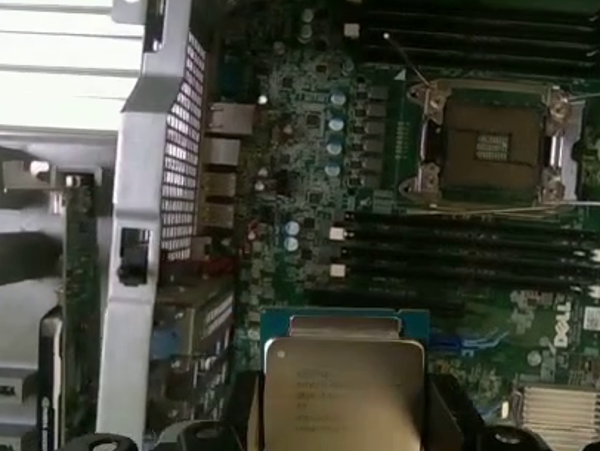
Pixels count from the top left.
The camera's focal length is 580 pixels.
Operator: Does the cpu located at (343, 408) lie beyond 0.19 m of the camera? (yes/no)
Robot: no
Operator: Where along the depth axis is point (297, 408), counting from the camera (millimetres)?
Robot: 137 mm
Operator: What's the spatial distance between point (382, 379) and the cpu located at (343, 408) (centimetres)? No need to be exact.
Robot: 1 cm
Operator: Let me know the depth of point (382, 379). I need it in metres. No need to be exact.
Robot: 0.14 m
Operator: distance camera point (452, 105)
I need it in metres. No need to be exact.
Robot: 0.34 m
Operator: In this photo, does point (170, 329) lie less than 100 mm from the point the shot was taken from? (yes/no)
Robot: no
